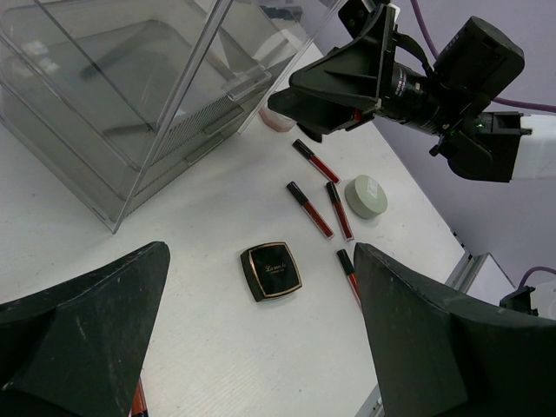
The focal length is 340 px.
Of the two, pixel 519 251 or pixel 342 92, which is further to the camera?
pixel 519 251

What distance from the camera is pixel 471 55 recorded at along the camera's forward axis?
0.318 m

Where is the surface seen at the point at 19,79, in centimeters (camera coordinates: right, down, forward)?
(-20.6, -10.8, 27.6)

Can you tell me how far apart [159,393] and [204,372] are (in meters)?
0.046

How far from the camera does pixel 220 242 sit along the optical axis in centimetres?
41.3

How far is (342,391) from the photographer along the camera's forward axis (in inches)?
16.07

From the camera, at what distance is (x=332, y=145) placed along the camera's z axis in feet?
2.104

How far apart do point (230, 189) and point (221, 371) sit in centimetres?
22.4

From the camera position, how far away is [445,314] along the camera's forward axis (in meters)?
0.072

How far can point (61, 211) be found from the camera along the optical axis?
0.331 metres

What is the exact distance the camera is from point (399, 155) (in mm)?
819

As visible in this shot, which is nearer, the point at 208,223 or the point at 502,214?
the point at 208,223

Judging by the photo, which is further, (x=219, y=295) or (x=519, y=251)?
(x=519, y=251)

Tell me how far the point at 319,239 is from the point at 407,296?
1.371ft

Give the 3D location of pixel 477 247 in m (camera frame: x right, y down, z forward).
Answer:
(0.475, 0.082, 0.780)

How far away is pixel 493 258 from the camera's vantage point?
2.525 feet

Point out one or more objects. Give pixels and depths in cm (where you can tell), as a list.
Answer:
- black square compact [270, 272]: 40.9 cm
- round silver tin [366, 195]: 57.5 cm
- small pale jar [275, 117]
